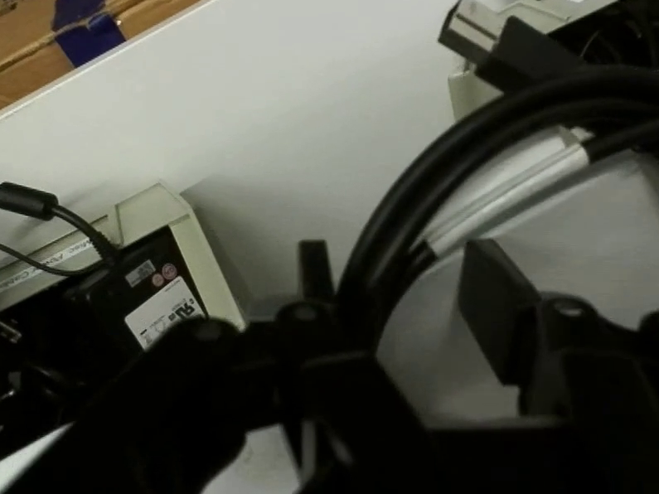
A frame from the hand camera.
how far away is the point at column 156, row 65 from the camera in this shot Along the camera's viewing axis, the point at column 156, row 65 is 491 mm out.
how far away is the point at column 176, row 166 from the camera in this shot Along the camera's viewing axis, the point at column 176, row 166 is 542 mm out.
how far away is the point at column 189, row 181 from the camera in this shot Along the camera's viewing axis, the point at column 189, row 181 is 553 mm out.
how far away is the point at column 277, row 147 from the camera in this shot Along the camera's viewing axis, the point at column 277, row 147 is 565 mm out.
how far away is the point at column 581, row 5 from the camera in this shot Along the camera's viewing axis, the point at column 581, row 5 is 529 mm out.
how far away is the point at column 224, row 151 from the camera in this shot Along the camera's viewing axis, the point at column 224, row 151 is 550 mm out.
